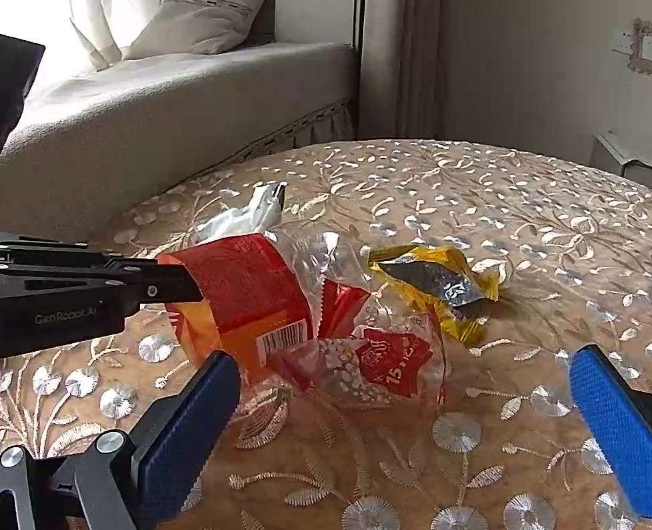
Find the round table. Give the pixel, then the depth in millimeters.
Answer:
[607, 271], 287 millimeters

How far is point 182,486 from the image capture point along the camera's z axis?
0.259ft

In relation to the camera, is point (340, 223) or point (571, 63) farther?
point (571, 63)

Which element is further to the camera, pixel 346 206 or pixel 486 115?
pixel 486 115

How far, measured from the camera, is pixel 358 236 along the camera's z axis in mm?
349

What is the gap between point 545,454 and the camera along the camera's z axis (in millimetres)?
164

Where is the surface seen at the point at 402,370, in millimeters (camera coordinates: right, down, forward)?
(33, 47, 177)

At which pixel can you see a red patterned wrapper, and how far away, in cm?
[387,358], 17.7 cm

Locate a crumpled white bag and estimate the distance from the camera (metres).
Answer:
(247,217), 0.270 metres

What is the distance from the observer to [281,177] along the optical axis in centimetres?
46.5

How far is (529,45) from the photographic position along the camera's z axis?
1091 mm

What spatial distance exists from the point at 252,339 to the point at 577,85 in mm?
1407

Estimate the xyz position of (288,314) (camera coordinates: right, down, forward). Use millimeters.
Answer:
(-17, 22, 183)

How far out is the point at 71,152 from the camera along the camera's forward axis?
33.4 cm

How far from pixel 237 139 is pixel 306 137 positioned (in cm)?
23.4

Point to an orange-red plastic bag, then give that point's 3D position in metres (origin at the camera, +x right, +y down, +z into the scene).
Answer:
(247,291), at (-0.035, 0.012, 0.181)

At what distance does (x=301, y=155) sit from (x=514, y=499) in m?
0.466

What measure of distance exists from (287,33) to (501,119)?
0.782 metres

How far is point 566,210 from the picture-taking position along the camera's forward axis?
0.382 m

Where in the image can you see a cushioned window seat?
(173,111)

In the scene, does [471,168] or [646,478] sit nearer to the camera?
[646,478]

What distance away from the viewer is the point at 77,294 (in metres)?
0.120
